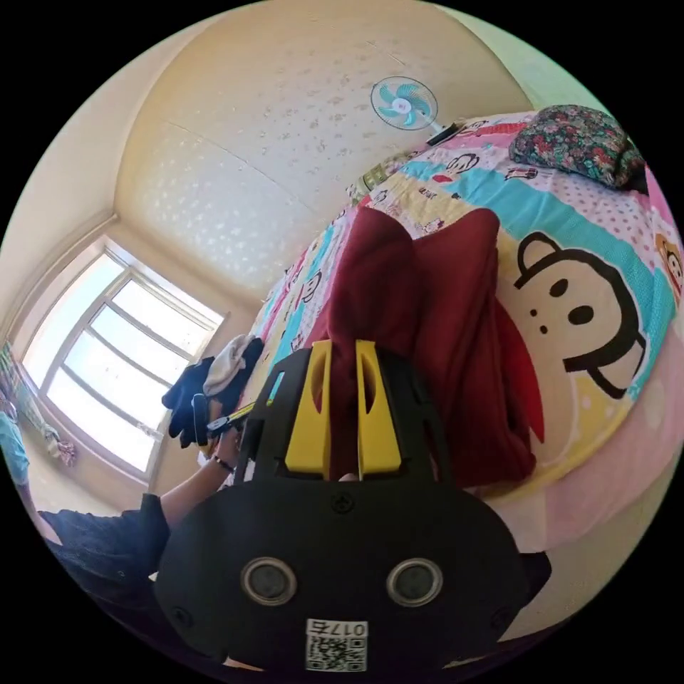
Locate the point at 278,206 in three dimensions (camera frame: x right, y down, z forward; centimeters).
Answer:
(-49.8, -112.3, 130.3)

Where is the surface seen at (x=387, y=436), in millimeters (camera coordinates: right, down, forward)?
(16, 32, 67)

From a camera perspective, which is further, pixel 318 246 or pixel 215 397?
pixel 318 246

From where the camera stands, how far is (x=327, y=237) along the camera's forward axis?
3.784ft

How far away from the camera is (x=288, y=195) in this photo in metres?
1.231

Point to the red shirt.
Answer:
(456, 320)

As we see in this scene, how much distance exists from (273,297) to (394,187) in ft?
3.748

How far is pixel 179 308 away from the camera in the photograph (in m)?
1.710

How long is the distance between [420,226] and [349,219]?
83.6 cm

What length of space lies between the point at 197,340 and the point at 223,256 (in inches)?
35.75

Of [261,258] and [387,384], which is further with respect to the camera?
[261,258]

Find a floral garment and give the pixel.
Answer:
(569, 140)

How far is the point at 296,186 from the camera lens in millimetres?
1172

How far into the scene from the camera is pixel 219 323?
189.8 centimetres

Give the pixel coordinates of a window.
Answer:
(107,370)

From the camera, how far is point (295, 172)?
1084 mm

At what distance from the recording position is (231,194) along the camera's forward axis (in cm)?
120.0

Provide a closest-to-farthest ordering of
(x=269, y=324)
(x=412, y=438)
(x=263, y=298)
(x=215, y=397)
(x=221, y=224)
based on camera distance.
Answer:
(x=412, y=438), (x=215, y=397), (x=269, y=324), (x=221, y=224), (x=263, y=298)

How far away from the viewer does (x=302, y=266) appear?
1204 mm

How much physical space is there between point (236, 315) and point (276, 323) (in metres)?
1.412
